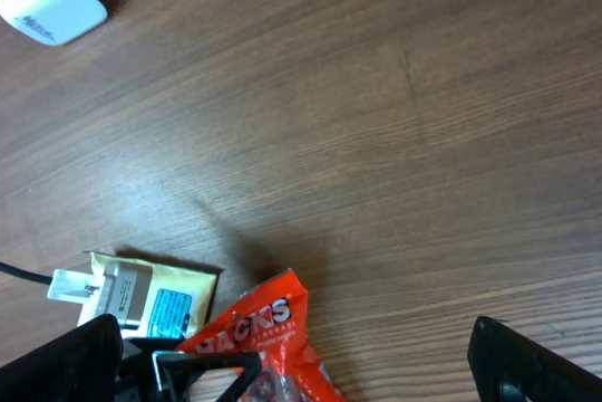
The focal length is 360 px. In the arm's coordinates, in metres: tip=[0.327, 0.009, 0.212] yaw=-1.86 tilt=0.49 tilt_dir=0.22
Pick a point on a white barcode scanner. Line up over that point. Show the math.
White barcode scanner: at (55, 21)
Spot straight below the gripper: (362, 239)
Error right in the picture ≈ -0.304 m
Error up in the picture ≈ 0.214 m
Picture right, in the arm's axes = (cos(yaw), sin(yaw)) = (cos(-1.86), sin(-1.86)) = (-0.285, -0.958)
Picture up, in the arm's axes = (-sin(yaw), cos(yaw)) = (0.958, -0.285)
Move = error right × picture right + error up × picture up = -0.304 × (-0.285, -0.958) + 0.214 × (0.958, -0.285) = (0.292, 0.230) m
Goal = tip + move = (0.327, 0.009) + (0.292, 0.230) = (0.619, 0.239) m
Distance to move = √(0.292² + 0.230²) = 0.372 m
Lined up to begin with (within 0.02 m)? 0.372 ≥ 0.02, so no
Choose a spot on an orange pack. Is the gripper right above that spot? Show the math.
Orange pack: at (260, 325)
Spot straight below the gripper: (362, 239)
Error right in the picture ≈ -0.078 m
Error up in the picture ≈ -0.067 m
Picture right, in the arm's axes = (cos(yaw), sin(yaw)) = (cos(-1.86), sin(-1.86)) = (-0.285, -0.958)
Picture up, in the arm's axes = (-sin(yaw), cos(yaw)) = (0.958, -0.285)
Move = error right × picture right + error up × picture up = -0.078 × (-0.285, -0.958) + (-0.067) × (0.958, -0.285) = (-0.042, 0.094) m
Goal = tip + move = (0.327, 0.009) + (-0.042, 0.094) = (0.285, 0.103) m
Distance to move = √((-0.042)² + 0.094²) = 0.103 m
Lined up (within 0.02 m)? 0.103 ≥ 0.02, so no
